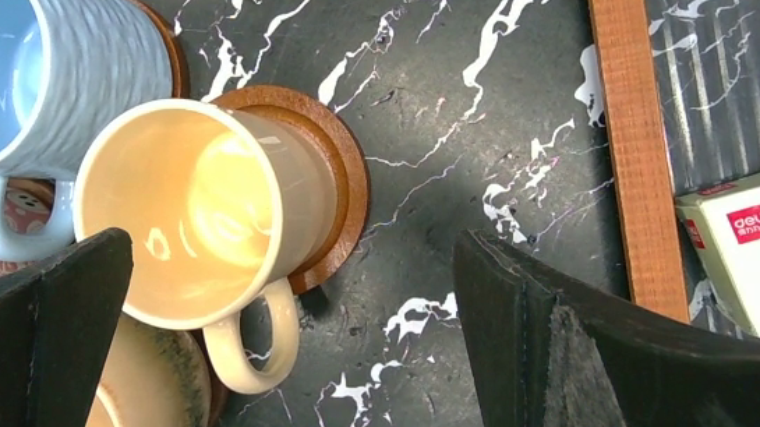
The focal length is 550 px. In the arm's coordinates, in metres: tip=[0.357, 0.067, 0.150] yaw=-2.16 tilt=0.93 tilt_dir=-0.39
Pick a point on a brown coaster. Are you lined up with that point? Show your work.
Brown coaster: pixel (278, 102)
Going straight down, the gripper lands at: (361, 216)
Offset right in the image ≈ -0.042 m
Offset up in the image ≈ 0.057 m
Image right, in the arm's axes = (cos(yaw), sin(yaw)) = (cos(-2.16), sin(-2.16)) = (-0.556, -0.831)
Image up, in the arm's axes = (-sin(yaw), cos(yaw)) = (0.831, -0.556)
Move = offset right · image right + offset up · image up = -0.042 · (-0.556, -0.831) + 0.057 · (0.831, -0.556) = (0.071, 0.003) m
New position = tip + move = (0.357, 0.067) + (0.071, 0.003) = (0.428, 0.070) m
Length of the move = √(0.071² + 0.003²) = 0.071 m
Lined up (within 0.02 m)? 0.071 ≥ 0.02, so no
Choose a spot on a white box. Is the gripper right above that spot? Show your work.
White box: pixel (724, 216)
Going straight down, the gripper lands at: (361, 216)
Offset right in the image ≈ 0.146 m
Offset up in the image ≈ 0.004 m
Image right, in the arm's axes = (cos(yaw), sin(yaw)) = (cos(-2.16), sin(-2.16)) = (-0.556, -0.831)
Image up, in the arm's axes = (-sin(yaw), cos(yaw)) = (0.831, -0.556)
Move = offset right · image right + offset up · image up = 0.146 · (-0.556, -0.831) + 0.004 · (0.831, -0.556) = (-0.078, -0.124) m
New position = tip + move = (0.357, 0.067) + (-0.078, -0.124) = (0.279, -0.057) m
Length of the move = √((-0.078)² + (-0.124)²) = 0.146 m
Lined up (within 0.02 m)? 0.146 ≥ 0.02, so no
